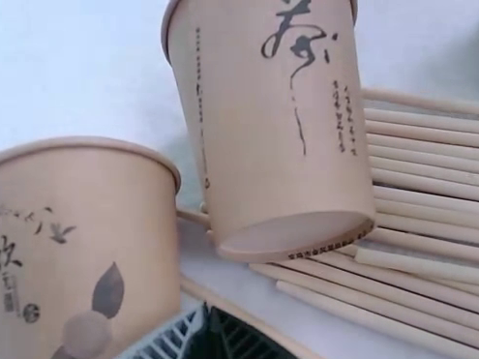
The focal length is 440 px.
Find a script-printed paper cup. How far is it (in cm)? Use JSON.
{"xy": [283, 126], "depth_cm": 11.8}
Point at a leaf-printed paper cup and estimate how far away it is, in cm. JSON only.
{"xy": [71, 281], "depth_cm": 12.7}
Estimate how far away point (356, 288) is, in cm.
15.6
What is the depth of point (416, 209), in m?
0.161
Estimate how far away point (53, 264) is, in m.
0.127
